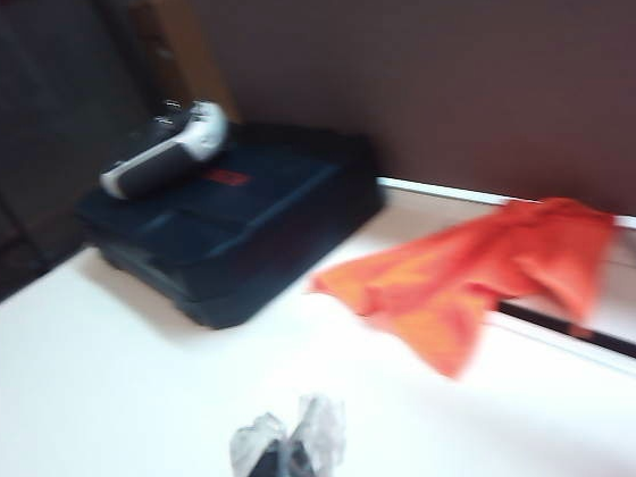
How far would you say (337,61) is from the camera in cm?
58.1

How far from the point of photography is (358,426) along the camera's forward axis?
15.10 inches

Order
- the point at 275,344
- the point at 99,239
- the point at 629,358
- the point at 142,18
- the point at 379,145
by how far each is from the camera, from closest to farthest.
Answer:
the point at 629,358
the point at 275,344
the point at 379,145
the point at 99,239
the point at 142,18

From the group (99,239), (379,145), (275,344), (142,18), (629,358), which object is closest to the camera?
(629,358)

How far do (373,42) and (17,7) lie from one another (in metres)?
2.37

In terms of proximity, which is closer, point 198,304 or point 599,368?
point 599,368

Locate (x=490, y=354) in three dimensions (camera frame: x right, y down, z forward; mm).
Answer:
(134, 91, 397)

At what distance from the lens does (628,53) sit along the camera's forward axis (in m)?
0.36

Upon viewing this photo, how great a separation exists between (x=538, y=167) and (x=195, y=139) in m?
0.39

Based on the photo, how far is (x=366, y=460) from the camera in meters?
0.36

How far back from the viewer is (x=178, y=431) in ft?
1.45

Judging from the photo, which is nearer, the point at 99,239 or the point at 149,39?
the point at 99,239

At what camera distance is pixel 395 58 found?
52.0cm

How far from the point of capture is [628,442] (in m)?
0.31

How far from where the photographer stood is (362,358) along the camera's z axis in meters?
0.44

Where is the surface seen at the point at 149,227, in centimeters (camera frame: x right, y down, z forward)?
(-18.8, -1.2, 58.3)

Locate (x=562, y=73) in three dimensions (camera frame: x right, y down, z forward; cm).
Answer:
(19.3, -13.0, 40.6)

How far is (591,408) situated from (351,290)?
9.33 inches

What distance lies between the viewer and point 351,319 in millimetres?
484

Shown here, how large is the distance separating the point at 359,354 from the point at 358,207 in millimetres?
208

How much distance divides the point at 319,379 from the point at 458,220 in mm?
241

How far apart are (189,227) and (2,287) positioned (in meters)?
2.25

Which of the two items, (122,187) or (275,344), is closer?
(275,344)
